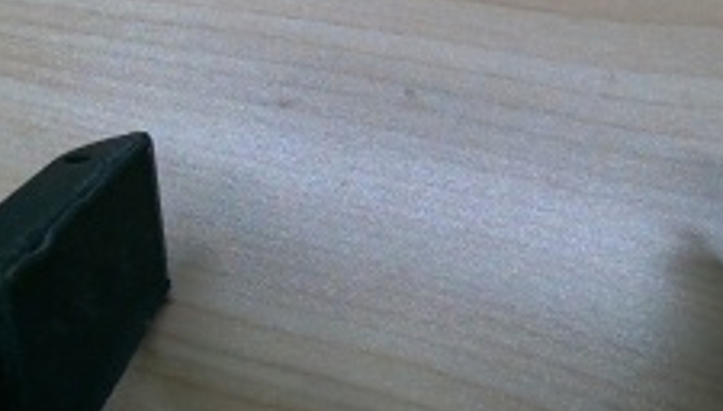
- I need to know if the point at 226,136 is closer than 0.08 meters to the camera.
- No
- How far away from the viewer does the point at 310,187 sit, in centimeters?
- 10.7 centimeters
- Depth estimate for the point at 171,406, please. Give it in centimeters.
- 9.6 centimeters
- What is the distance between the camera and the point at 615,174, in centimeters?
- 10.5 centimeters
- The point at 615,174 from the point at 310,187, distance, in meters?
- 0.047 meters
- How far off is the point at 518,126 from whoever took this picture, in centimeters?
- 10.9 centimeters
